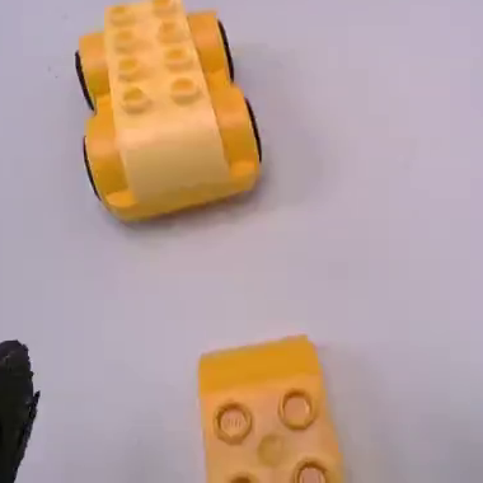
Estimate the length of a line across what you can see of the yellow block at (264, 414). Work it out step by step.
True span ≈ 3.2 cm
Endpoints: (203, 420), (328, 408)
Apparent span = √((328 - 203)² + (420 - 408)²) = 126 px
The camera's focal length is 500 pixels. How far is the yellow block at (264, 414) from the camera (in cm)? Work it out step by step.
Depth = focal length × true span / apparent span = 500 × 3.2 / 126 = 12.7 cm
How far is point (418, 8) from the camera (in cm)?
25.4
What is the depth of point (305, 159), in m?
0.20
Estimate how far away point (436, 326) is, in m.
0.16
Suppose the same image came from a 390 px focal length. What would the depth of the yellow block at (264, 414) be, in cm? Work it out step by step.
Depth = focal length × true span / apparent span = 390 × 3.2 / 126 = 9.9 cm
